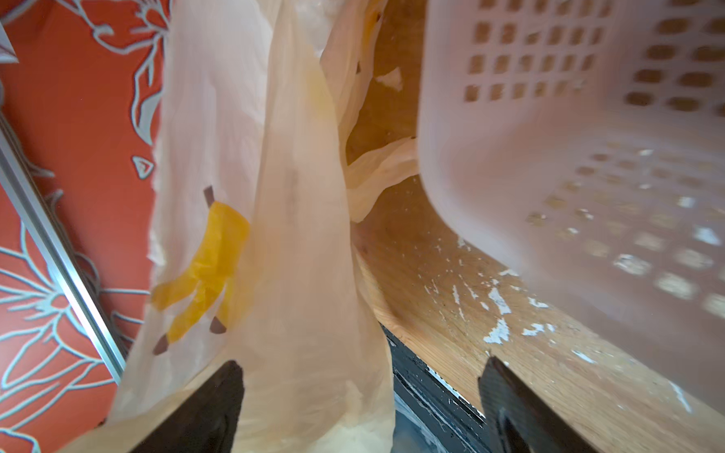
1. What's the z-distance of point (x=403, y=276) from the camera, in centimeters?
Roughly 36.0 centimeters.
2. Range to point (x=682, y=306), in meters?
Roughly 0.077 meters.
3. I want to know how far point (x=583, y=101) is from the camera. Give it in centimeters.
Roughly 14.0 centimeters.
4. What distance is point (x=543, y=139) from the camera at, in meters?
Roughly 0.134 meters.
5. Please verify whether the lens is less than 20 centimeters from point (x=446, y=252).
No.
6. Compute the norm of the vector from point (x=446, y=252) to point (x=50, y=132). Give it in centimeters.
Roughly 68.0 centimeters.
